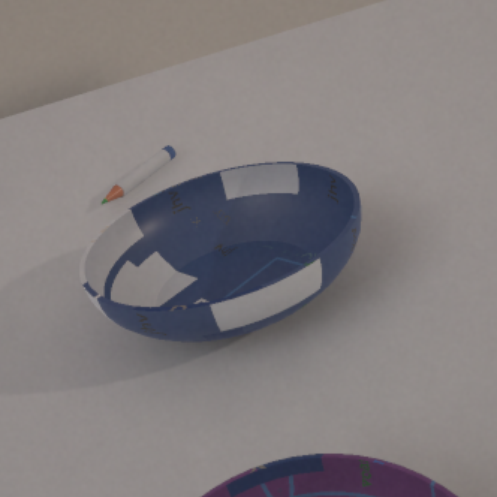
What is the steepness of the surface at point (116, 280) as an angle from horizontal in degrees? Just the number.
51
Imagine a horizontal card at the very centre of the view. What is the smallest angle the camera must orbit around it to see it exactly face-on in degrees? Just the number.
62
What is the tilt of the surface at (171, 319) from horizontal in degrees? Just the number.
83
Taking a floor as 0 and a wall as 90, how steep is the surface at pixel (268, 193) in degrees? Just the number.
59
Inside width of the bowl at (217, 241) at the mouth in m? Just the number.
0.14
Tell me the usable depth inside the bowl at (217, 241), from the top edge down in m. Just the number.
0.04
